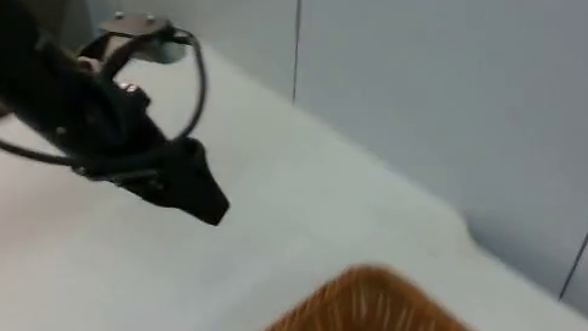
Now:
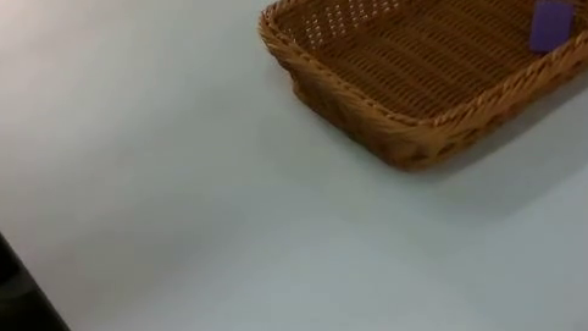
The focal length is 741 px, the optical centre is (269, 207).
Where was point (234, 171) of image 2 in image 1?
out of view
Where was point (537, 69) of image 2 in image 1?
out of view
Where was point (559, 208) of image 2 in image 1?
out of view
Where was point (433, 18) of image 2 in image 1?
out of view
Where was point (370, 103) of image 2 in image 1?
out of view
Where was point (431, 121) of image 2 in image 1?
out of view
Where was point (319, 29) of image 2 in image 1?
out of view
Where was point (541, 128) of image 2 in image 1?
out of view
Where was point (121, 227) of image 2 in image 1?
out of view
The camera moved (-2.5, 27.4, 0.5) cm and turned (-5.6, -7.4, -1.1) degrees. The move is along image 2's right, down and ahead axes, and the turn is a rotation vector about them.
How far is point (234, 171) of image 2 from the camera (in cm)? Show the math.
In image 1: out of view, so can't triangulate
Estimated depth ~ 56.4 cm
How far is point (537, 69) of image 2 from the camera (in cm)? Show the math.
In image 1: out of view, so can't triangulate
Estimated depth ~ 53.0 cm
